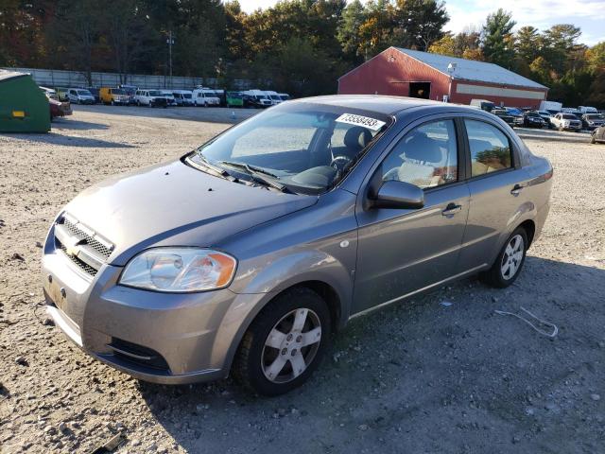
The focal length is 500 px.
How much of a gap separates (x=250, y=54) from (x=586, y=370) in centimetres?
7424

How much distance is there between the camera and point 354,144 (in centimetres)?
353

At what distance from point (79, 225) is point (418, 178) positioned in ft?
7.74

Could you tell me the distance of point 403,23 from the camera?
75.6m

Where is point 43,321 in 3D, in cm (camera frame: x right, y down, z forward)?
(-196, 71, 374)

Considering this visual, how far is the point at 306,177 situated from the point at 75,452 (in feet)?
6.83

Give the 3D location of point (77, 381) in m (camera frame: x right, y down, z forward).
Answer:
(-1.39, 0.96, 3.07)

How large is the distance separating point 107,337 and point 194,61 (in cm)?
6632

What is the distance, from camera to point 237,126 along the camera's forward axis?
14.3 ft

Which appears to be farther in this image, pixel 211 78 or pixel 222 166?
pixel 211 78

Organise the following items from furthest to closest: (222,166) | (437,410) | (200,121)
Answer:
(200,121)
(222,166)
(437,410)

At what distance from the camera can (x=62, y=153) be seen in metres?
12.0

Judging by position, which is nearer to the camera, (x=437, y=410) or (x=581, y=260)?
(x=437, y=410)

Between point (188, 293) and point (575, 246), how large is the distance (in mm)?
5905

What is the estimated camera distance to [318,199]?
3115 millimetres

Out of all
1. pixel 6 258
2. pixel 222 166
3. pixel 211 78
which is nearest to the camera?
pixel 222 166

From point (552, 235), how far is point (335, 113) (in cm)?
475

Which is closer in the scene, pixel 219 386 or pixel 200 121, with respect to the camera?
pixel 219 386

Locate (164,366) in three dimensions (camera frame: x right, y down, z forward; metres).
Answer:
(-0.74, 0.74, 2.64)

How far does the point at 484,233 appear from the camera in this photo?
172 inches

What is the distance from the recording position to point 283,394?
310 cm

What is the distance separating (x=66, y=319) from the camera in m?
2.88

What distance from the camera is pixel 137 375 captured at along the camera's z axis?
263cm
